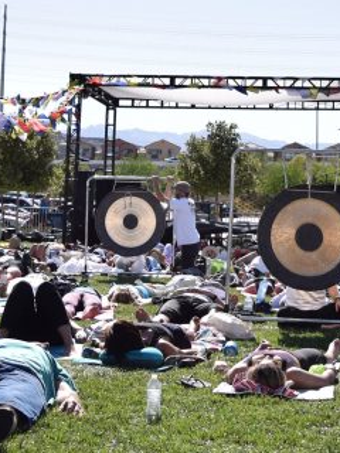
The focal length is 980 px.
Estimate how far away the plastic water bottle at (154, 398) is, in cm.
673.0
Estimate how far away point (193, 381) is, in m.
7.957
